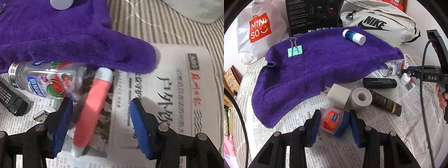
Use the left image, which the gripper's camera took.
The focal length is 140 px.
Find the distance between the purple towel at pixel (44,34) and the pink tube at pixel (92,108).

Approximately 128 mm.

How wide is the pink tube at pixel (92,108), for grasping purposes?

Maybe 16 mm.

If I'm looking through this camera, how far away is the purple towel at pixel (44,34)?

182 mm.

